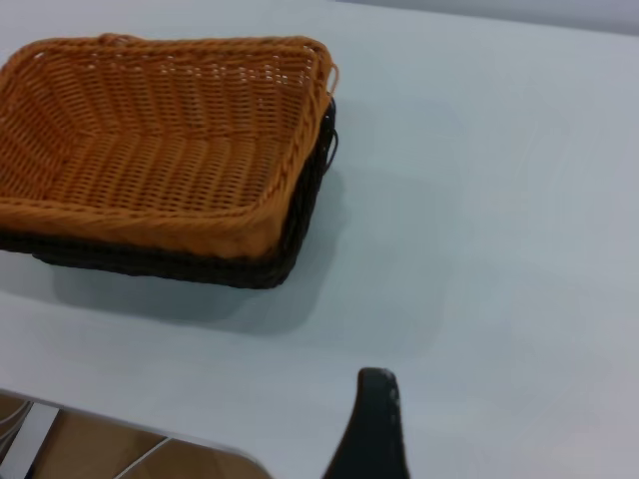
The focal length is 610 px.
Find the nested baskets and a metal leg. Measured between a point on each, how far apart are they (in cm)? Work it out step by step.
Nested baskets: at (160, 151), depth: about 60.4 cm
Metal leg: at (31, 439), depth: about 129.8 cm
Offset in the image plane: about 67.5 cm
Depth offset = 129.8 - 60.4 = 69.4 cm
Distance = sqrt(offset in the image plane^2 + depth offset^2) = sqrt(67.5^2 + 69.4^2) = 96.8 cm
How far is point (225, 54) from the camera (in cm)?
53.2
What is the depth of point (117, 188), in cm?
58.5
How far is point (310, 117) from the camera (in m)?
0.455
